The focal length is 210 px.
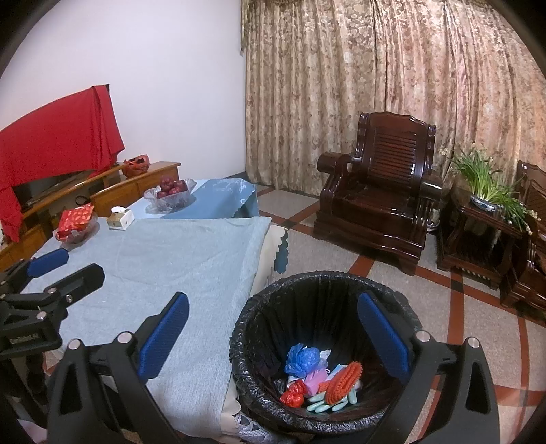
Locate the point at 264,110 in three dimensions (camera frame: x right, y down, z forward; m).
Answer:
(-0.111, -1.529, 2.317)

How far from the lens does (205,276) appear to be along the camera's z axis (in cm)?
49.5

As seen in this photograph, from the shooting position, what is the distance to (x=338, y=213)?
4.526 feet

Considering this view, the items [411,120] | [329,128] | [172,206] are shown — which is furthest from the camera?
[329,128]

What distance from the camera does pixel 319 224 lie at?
1515 mm

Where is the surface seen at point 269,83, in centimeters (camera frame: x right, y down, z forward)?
(-5.0, -182.1, 210.0)

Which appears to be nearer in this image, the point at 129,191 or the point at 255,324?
the point at 255,324

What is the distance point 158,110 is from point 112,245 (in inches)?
67.66

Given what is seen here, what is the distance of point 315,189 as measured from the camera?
2376mm

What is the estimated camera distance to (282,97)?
2093mm

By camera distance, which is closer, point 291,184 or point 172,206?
point 172,206

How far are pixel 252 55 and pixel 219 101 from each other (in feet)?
2.739

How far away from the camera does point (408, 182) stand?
1428 millimetres

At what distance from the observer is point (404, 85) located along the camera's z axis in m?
1.231

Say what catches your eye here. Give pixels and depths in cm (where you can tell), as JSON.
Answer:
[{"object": "red wrapper", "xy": [294, 389], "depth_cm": 38.9}, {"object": "black liner", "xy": [324, 283], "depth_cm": 44.3}, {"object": "blue crumpled bag", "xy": [301, 355], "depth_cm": 44.4}, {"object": "orange net", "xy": [343, 377]}]

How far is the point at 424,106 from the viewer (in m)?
1.232

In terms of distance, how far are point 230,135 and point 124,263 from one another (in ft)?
7.732

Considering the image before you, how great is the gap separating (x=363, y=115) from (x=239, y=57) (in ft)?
6.174
